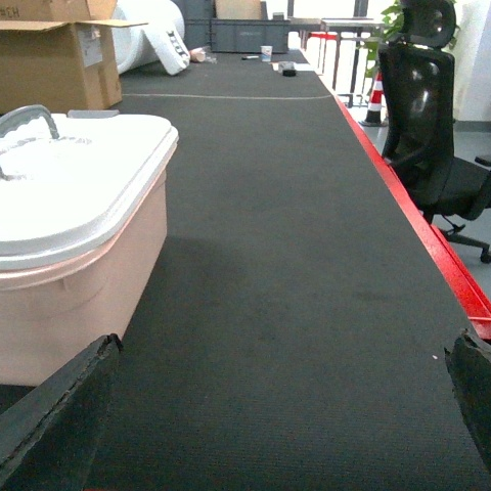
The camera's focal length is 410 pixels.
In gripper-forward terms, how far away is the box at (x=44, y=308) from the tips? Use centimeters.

14.4 centimeters.

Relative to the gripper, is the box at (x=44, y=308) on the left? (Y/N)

Y.

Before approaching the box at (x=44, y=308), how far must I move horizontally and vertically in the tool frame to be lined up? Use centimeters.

Left by 14.8 centimeters, down by 10.2 centimeters.

